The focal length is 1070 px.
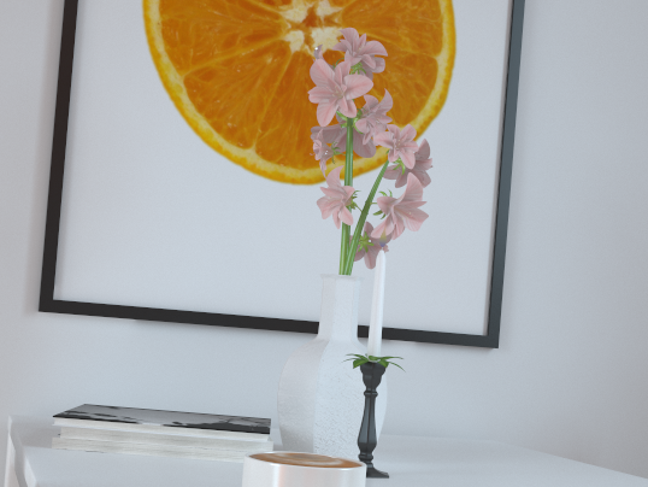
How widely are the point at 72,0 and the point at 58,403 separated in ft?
2.08

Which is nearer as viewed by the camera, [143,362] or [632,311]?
[143,362]

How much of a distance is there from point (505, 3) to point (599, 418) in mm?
773

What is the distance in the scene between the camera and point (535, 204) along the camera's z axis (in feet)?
6.42

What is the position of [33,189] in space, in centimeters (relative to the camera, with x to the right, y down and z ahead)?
(-46, -8, 167)

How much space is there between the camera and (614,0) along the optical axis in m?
2.03

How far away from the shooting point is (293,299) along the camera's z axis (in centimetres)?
179

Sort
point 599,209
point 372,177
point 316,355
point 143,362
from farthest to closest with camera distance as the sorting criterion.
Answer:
point 599,209 > point 372,177 > point 143,362 > point 316,355

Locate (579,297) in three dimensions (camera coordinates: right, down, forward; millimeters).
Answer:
(469, 99, 1978)

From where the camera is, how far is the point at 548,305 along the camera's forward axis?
1955 millimetres

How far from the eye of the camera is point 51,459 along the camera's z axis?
1145mm

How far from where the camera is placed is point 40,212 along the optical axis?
167 centimetres

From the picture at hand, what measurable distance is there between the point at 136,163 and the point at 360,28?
46cm

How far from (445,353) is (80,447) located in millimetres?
813

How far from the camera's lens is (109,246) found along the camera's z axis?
5.56ft

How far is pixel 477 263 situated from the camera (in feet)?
6.24

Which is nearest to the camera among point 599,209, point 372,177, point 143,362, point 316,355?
point 316,355

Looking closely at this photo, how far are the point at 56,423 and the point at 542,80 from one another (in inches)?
45.0

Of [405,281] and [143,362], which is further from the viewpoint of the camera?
[405,281]

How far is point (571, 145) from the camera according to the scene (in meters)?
1.99

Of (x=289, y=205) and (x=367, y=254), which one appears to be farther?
(x=289, y=205)

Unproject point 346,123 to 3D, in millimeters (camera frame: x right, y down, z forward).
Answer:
(30, -165, 1491)

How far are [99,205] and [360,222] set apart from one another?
0.50 metres
